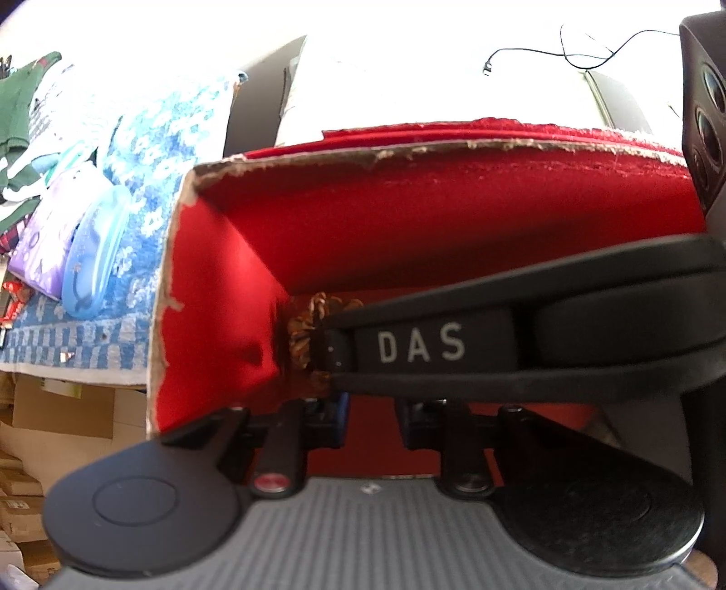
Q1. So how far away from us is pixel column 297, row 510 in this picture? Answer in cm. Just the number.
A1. 5.3

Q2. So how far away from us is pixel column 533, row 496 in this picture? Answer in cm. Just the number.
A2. 5.2

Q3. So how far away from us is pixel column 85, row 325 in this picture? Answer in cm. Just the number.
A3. 24.4

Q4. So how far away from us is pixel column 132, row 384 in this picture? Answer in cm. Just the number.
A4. 22.4

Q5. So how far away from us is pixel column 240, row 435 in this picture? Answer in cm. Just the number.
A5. 8.5

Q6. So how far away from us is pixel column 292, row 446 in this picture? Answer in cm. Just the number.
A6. 7.6

